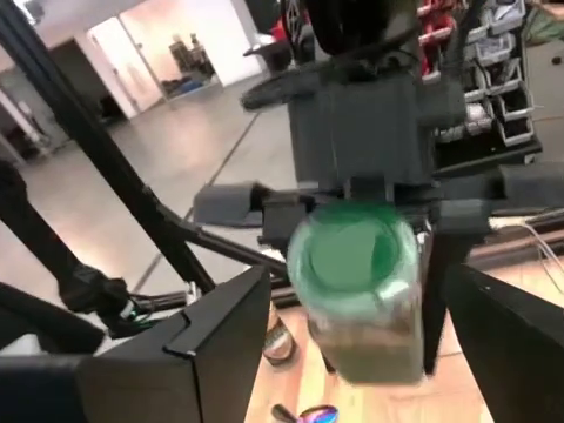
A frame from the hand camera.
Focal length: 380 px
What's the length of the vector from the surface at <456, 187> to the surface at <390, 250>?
3.2 inches
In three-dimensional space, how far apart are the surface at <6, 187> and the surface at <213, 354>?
28.1 inches
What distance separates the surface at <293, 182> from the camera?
115.8 inches
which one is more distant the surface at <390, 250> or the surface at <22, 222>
the surface at <22, 222>
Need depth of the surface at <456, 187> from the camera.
7.0 inches
